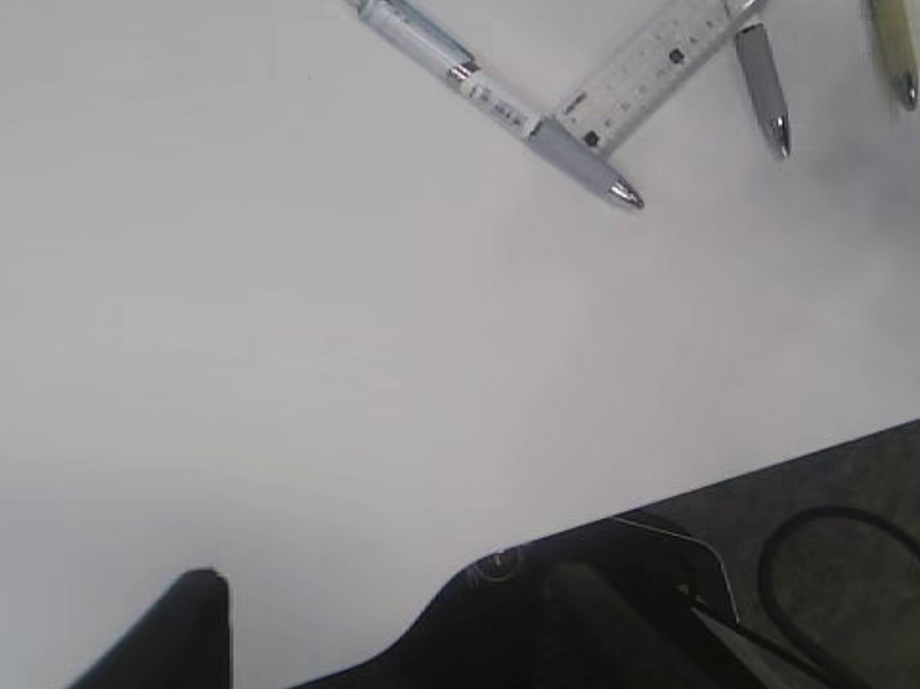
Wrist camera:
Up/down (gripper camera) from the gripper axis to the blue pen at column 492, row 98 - Up.
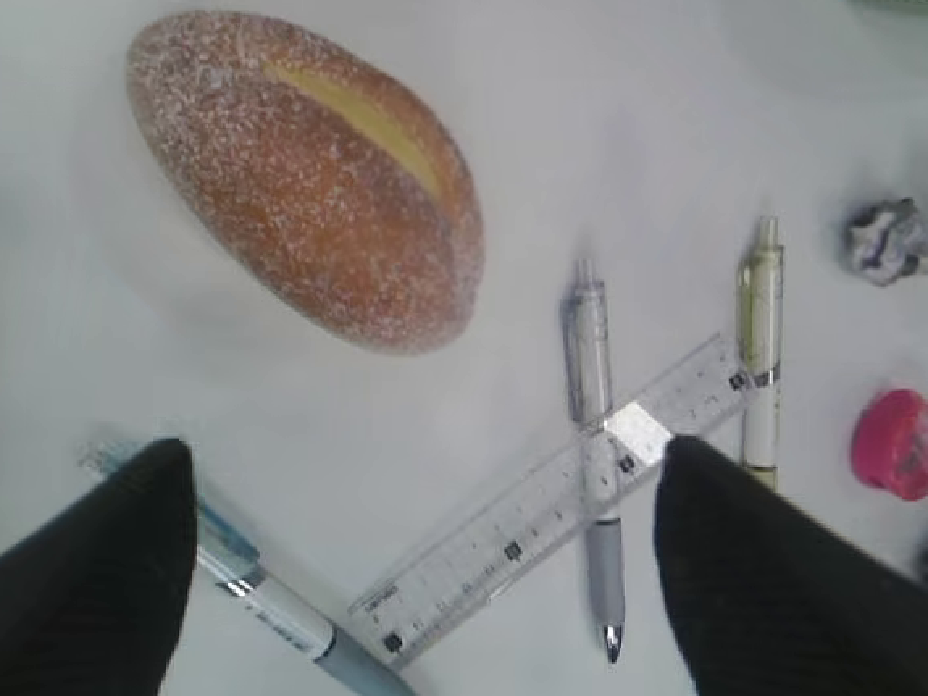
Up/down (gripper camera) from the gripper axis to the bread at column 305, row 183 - Up.
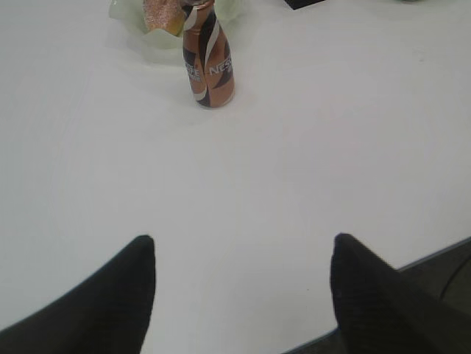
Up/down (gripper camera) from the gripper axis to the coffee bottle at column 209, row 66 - Up.
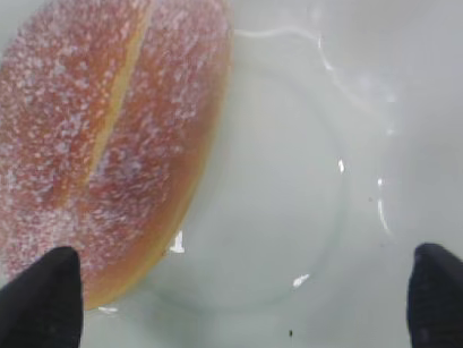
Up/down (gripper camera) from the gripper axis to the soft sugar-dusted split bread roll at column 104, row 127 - Up.
